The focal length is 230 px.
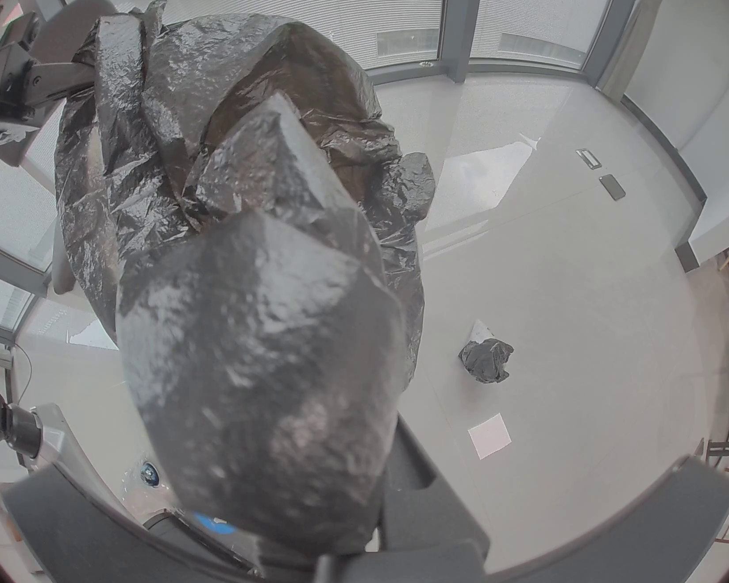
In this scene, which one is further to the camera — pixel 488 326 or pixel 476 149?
pixel 476 149

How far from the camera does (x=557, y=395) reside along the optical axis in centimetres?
45.7

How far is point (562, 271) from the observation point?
0.55 metres

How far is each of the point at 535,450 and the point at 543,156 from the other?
3.332ft

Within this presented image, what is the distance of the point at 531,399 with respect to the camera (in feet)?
1.53

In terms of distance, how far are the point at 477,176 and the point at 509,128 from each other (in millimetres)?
384

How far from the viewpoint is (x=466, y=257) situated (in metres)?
0.59

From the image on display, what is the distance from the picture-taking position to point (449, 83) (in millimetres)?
849

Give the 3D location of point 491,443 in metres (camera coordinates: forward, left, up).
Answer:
(0.448, -0.305, -0.368)

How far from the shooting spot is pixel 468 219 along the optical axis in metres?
0.62

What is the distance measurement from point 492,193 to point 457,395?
2.002 ft

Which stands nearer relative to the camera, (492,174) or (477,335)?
(477,335)

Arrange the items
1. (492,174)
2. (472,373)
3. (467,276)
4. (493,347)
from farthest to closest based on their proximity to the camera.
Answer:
(492,174) → (467,276) → (472,373) → (493,347)

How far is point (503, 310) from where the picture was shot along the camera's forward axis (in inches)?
21.11

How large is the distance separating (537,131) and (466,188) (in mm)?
582

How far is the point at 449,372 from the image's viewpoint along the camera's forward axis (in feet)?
1.67

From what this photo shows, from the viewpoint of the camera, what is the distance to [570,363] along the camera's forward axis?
0.47 m

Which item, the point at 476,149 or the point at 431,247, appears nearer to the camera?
the point at 431,247

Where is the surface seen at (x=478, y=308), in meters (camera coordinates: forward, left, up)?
(0.545, -0.290, -0.043)

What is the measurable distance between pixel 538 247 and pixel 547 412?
465 mm

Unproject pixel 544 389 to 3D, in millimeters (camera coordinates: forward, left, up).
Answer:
(467, -461, -256)

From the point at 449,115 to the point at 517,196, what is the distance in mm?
464

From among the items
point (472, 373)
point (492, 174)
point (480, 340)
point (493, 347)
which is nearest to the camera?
point (493, 347)
